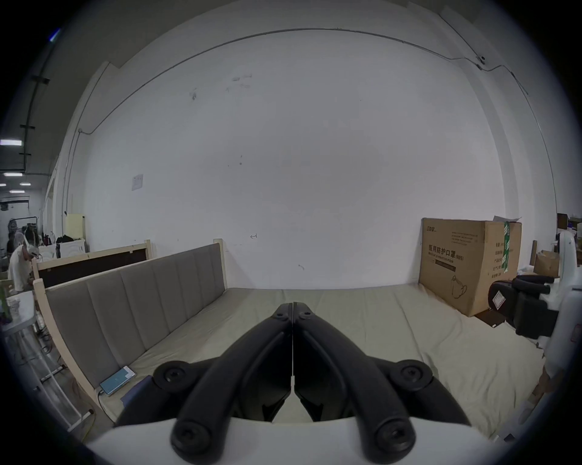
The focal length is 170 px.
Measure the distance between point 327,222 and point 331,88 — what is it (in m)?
1.111

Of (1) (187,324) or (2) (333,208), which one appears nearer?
(1) (187,324)

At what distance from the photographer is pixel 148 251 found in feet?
4.192

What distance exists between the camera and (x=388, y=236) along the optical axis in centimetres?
110.2

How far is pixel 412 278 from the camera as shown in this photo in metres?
1.095

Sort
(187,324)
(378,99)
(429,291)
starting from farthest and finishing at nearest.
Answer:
(378,99) → (429,291) → (187,324)

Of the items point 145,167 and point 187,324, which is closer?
point 187,324

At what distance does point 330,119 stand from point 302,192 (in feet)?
1.995

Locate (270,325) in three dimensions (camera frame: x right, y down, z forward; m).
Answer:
(-0.011, 0.048, 0.082)

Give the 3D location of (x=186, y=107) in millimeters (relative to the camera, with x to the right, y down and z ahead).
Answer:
(-1036, -1244, 1194)

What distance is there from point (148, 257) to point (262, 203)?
1241 millimetres

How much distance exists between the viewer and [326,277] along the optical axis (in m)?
1.172

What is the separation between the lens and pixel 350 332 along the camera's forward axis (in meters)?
0.641

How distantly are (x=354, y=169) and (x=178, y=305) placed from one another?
53.02 inches

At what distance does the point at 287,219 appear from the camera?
1175 millimetres

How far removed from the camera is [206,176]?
121.8 cm

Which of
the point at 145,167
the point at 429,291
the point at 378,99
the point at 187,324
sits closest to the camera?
the point at 187,324

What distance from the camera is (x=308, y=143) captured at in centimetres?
111.6

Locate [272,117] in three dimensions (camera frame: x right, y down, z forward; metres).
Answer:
(-0.148, -0.894, 1.126)

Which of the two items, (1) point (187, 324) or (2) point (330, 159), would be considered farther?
(2) point (330, 159)

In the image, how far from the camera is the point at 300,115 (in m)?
1.103

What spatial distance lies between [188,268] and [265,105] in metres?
1.298

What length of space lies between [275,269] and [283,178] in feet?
2.123
